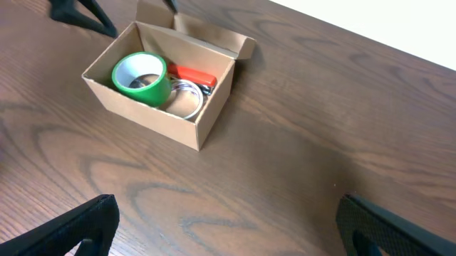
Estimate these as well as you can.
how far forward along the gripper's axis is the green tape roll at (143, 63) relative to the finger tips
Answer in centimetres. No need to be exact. 34 cm
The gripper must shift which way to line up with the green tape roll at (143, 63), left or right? left
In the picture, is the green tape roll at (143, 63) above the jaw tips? yes
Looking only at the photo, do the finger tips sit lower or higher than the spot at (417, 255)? higher
